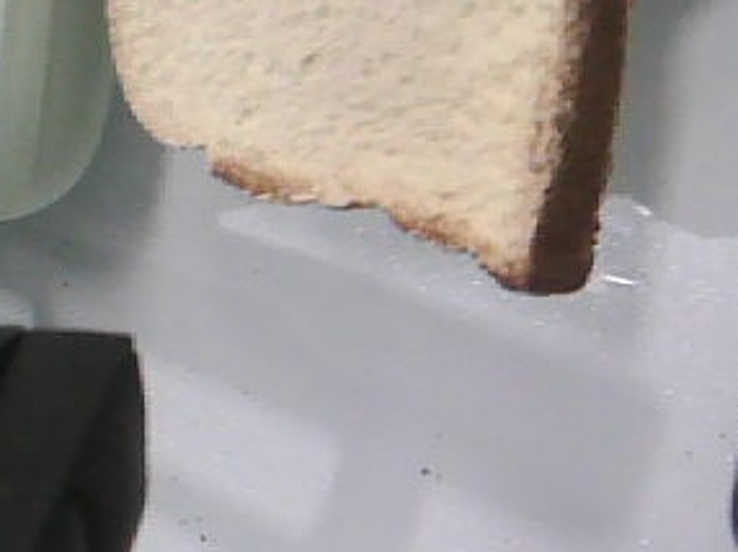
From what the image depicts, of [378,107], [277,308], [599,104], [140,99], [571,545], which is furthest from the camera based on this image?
[277,308]

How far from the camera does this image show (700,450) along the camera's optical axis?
0.785 ft

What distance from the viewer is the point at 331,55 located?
0.244m

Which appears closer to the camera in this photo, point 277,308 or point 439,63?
point 439,63

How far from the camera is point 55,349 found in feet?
0.362

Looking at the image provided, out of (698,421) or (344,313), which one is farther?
(344,313)

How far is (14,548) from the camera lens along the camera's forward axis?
0.279ft

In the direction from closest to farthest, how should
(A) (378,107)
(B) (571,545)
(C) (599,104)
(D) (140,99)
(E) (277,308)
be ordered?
(C) (599,104)
(A) (378,107)
(B) (571,545)
(D) (140,99)
(E) (277,308)

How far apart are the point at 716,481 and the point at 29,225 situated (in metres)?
0.248

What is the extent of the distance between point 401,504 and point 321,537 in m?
0.030

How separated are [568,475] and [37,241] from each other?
211 millimetres

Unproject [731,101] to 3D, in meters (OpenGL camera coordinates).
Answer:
(0.067, 0.032, -0.228)

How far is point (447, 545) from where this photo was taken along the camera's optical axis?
0.287m

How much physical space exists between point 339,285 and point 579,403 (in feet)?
0.241

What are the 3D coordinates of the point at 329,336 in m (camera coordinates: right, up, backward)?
(-0.010, -0.014, -0.310)

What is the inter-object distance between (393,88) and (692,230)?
0.205ft

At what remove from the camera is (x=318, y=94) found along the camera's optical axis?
0.810ft

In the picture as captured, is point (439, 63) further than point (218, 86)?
No

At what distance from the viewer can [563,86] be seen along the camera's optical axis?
0.201 meters

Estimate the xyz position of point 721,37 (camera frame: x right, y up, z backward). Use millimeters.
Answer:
(65, 44, -228)

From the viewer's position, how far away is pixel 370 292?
0.982ft

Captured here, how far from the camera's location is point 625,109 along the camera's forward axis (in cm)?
24.4

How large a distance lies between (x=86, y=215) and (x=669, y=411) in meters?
0.205
